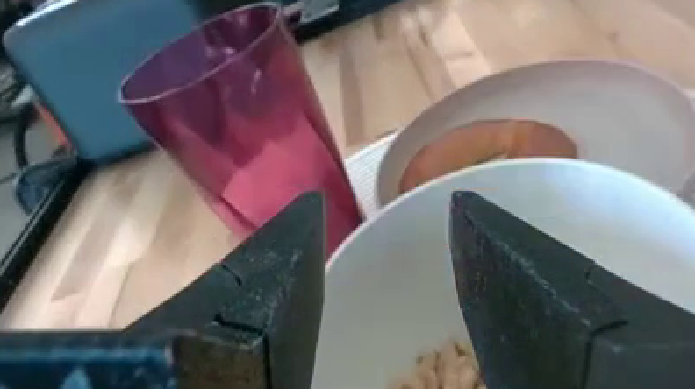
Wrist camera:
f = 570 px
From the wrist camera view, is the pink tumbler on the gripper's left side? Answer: yes
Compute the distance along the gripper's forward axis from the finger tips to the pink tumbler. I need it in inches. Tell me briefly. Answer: 5.6 inches from the fingertips.
